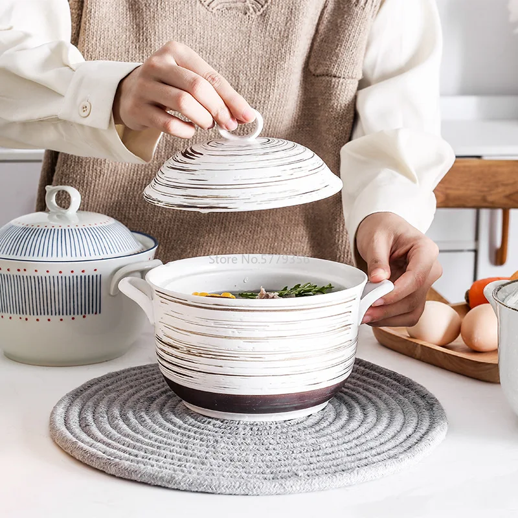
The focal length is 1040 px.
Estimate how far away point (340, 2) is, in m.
1.32
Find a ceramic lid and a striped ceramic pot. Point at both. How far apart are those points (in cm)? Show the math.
Ceramic lid: pixel (243, 175), depth ≈ 89.8 cm
Striped ceramic pot: pixel (255, 332), depth ≈ 88.5 cm
Difference across the image ≈ 13.4 cm
Depth difference = 89.8 − 88.5 = 1.3 cm
Total distance = √(difference across the image² + depth difference²) = √(13.4² + 1.3²) = 13.5 cm
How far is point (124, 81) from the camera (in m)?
1.05
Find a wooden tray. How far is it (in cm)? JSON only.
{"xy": [443, 354], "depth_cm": 105.1}
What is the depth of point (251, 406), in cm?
90.4
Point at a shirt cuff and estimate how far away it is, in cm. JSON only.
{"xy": [100, 115], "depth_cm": 107.0}
